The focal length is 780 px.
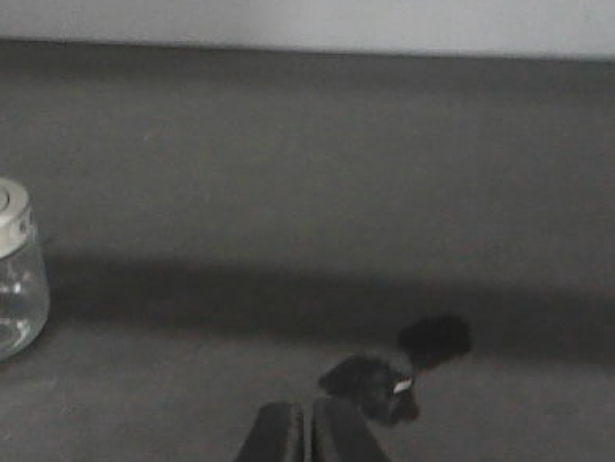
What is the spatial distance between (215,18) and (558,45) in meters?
0.41

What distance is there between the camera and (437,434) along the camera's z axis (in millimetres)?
373

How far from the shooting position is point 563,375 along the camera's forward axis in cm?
41.2

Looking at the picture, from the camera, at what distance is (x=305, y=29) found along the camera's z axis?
960 mm

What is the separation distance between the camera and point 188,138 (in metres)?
0.71

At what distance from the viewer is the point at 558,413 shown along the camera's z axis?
386 millimetres

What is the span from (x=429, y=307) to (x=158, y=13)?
0.65m

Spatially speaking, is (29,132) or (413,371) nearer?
(413,371)

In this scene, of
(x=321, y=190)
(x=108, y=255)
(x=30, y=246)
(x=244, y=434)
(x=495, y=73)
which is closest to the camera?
(x=244, y=434)

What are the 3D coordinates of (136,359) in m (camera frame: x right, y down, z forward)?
(-0.093, 0.071, 0.423)

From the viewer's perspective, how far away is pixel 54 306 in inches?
18.53

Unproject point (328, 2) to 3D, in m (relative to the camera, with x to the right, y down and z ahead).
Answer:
(0.024, -0.271, 0.940)

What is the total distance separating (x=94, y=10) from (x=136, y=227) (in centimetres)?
52.8

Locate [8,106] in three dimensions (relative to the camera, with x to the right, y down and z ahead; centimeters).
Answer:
(-30.0, -12.4, 79.1)

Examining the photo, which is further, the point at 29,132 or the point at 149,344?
the point at 29,132

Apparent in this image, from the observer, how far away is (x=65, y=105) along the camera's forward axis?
2.606 feet

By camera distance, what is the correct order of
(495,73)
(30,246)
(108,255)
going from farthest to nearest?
(495,73) > (108,255) > (30,246)

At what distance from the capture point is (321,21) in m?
0.95

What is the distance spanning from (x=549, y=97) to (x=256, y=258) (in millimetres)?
429

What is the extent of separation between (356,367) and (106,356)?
13.7 cm

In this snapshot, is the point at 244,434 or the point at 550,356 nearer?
the point at 244,434

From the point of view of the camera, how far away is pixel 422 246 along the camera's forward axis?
1.765 feet

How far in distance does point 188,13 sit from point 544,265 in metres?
0.62
